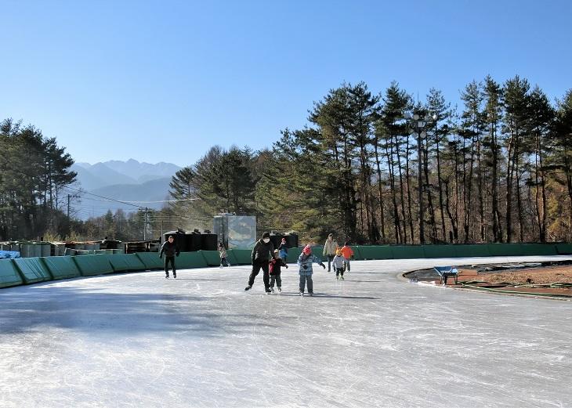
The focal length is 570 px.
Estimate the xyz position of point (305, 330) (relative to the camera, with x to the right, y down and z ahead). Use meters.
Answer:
(0.35, 2.25, 10.16)

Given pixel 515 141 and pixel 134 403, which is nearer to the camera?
pixel 134 403

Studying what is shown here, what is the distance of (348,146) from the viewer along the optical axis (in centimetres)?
6475

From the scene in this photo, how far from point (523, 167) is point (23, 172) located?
6052 centimetres

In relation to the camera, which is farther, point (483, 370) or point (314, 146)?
point (314, 146)

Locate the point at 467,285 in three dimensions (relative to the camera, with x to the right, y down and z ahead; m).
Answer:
(6.19, 2.78, 19.53)

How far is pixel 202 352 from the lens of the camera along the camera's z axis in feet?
26.9

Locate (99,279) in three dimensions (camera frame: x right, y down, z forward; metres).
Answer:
(-8.05, 3.26, 24.77)

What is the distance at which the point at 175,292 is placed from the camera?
703 inches

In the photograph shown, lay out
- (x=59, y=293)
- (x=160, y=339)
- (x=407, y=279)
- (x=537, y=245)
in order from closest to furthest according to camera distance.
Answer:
(x=160, y=339) → (x=59, y=293) → (x=407, y=279) → (x=537, y=245)

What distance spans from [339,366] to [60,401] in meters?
3.31

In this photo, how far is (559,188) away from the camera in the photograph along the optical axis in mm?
68500

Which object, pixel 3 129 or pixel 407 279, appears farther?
pixel 3 129

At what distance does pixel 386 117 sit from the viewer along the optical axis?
6400 centimetres

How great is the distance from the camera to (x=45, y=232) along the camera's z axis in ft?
254

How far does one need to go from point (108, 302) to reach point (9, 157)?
64.2 metres

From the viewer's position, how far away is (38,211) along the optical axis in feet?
247

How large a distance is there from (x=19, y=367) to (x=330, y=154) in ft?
194

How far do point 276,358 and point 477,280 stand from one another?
15.4 metres

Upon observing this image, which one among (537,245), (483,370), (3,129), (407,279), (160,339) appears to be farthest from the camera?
(3,129)

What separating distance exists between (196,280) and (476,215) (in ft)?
197

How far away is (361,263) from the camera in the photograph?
39094mm

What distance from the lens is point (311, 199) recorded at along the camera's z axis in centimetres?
6581
